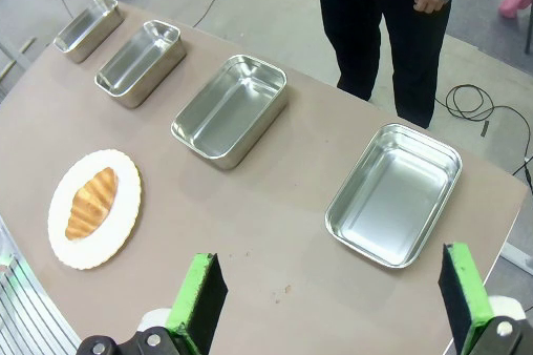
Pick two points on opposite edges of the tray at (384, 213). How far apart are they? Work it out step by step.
Real span ≈ 13.3 cm
Edge pixels: (351, 172), (438, 217)
Span in the image = √((438 - 351)² + (217 - 172)²) = 98 px
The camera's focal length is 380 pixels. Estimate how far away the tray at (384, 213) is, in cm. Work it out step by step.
Distance = focal length · real span / span in the image = 380 · 13.3 / 98 = 51.6 cm
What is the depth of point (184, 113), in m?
0.591
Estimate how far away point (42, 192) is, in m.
0.630
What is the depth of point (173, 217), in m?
0.565
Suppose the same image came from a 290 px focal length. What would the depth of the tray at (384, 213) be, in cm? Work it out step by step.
Distance = focal length · real span / span in the image = 290 · 13.3 / 98 = 39.4 cm
